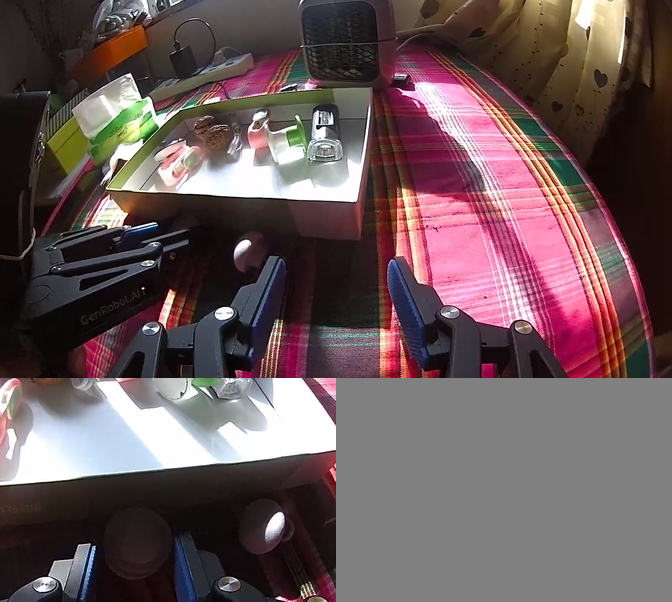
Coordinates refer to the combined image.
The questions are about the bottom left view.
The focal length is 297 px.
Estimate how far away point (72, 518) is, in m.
0.124
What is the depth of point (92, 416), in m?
0.167
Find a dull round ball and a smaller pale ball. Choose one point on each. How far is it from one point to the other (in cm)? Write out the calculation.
Dull round ball: pixel (137, 540), depth ≈ 10.8 cm
Smaller pale ball: pixel (262, 532), depth ≈ 11.6 cm
Offset in the image plane ≈ 5.4 cm
Depth offset = 11.6 - 10.8 = 0.8 cm
Distance = sqrt(offset in the image plane^2 + depth offset^2) = sqrt(5.4^2 + 0.8^2) = 5.5 cm
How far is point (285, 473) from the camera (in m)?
0.133
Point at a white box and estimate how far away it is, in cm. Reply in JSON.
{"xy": [86, 505], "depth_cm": 11.6}
